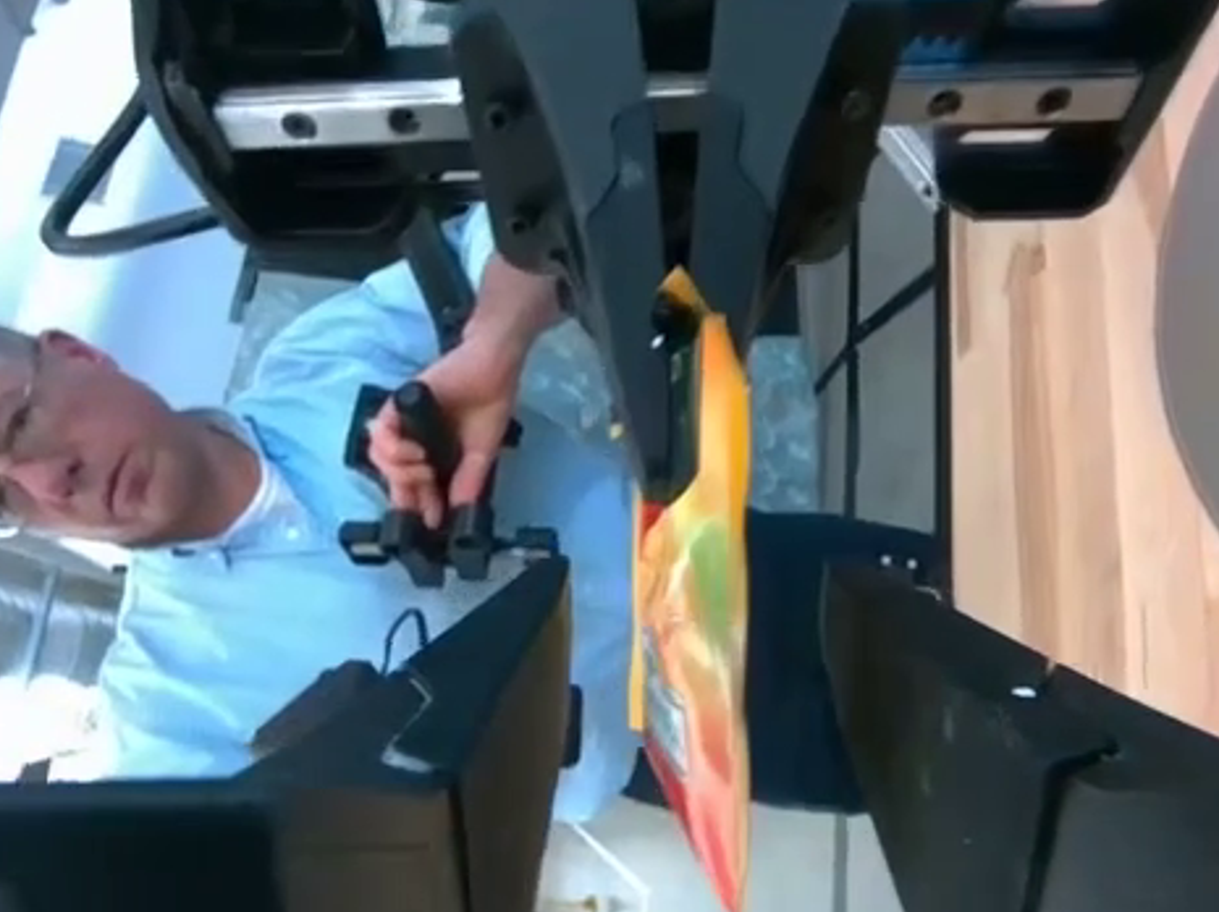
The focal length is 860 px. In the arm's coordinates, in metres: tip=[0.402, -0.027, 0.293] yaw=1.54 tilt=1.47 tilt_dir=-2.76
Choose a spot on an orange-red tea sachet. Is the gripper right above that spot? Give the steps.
Orange-red tea sachet: at (690, 609)
Going straight down, the gripper lands at: (715, 609)
Offset right in the image: about 0.004 m
Offset up in the image: about -0.003 m
Image right, in the arm's axes = (cos(yaw), sin(yaw)) = (cos(1.54), sin(1.54)) = (0.031, 1.000)
Image up, in the arm's axes = (-sin(yaw), cos(yaw)) = (-1.000, 0.031)
Move = offset right * image right + offset up * image up = 0.004 * (0.031, 1.000) + (-0.003) * (-1.000, 0.031) = (0.003, 0.004) m
Goal = tip + move = (0.402, -0.027) + (0.003, 0.004) = (0.405, -0.023) m
Length of the move = sqrt(0.003^2 + 0.004^2) = 0.005 m
Lined up (within 0.02 m)? 0.005 < 0.02, so yes
